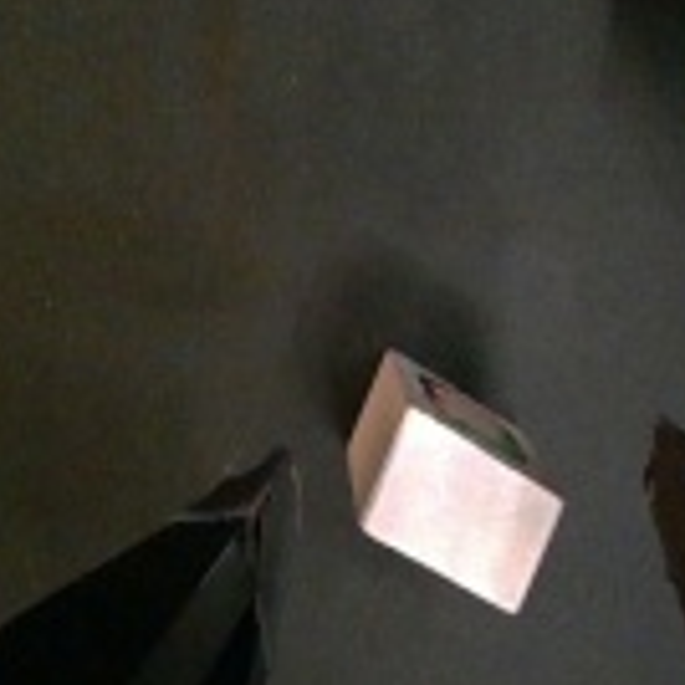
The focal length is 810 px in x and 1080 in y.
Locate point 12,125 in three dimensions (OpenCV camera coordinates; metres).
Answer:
(-0.067, -0.033, 0.175)

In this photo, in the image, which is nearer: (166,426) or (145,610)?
(145,610)

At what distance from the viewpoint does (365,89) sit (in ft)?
0.592

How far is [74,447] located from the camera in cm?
18.5

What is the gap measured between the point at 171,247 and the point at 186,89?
0.084ft

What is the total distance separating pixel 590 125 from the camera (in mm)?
186

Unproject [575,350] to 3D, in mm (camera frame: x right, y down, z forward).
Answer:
(57, 1, 192)

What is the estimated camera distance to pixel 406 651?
0.652 ft

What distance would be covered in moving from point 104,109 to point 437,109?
0.234ft

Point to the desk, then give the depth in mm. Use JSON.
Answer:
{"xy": [89, 140], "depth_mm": 177}

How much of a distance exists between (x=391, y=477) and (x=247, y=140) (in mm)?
65

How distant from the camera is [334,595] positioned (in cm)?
19.5

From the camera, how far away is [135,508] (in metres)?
0.188

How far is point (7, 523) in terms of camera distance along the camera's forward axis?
0.609ft

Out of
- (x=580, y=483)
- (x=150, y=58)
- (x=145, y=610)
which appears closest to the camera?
(x=145, y=610)

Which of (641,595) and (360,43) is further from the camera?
(641,595)

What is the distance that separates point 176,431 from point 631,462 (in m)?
0.111

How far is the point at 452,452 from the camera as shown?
0.509 ft
